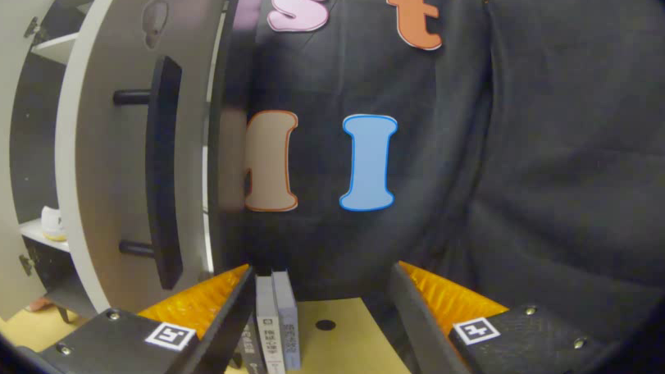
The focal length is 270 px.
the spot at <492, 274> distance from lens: 70.7 cm.
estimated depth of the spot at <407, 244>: 83.5 cm.
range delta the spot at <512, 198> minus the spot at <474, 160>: -11.8 cm.
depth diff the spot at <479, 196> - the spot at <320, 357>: 25.7 cm.
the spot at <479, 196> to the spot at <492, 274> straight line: 30.5 cm.
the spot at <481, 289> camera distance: 73.2 cm.
